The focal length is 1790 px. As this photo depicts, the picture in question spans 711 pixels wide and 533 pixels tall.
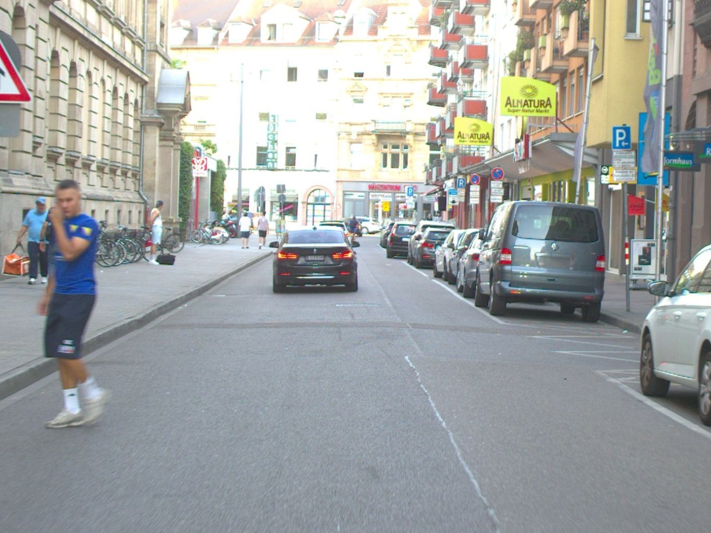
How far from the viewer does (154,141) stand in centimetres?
7028

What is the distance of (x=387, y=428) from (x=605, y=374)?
19.2ft

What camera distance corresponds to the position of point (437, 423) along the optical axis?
43.3ft

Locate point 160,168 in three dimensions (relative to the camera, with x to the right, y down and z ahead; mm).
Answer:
(-7700, -3849, 70890)

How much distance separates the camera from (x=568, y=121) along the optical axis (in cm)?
5712

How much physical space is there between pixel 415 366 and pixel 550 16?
53.8m

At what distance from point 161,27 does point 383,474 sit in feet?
202

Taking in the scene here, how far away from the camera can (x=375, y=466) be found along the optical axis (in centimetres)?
1089

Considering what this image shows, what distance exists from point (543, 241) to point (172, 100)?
141 feet

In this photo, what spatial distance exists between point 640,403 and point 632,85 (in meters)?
29.0

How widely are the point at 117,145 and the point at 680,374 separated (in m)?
45.8

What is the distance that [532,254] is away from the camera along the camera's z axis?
97.5 feet

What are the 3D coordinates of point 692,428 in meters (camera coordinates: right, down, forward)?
(2.58, 1.23, 13.63)

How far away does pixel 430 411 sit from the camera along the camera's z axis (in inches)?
551

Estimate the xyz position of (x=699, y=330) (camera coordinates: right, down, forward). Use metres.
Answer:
(2.87, 0.54, 14.86)

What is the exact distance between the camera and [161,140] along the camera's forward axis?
7086 cm

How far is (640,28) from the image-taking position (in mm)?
43537

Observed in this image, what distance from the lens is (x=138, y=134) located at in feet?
211
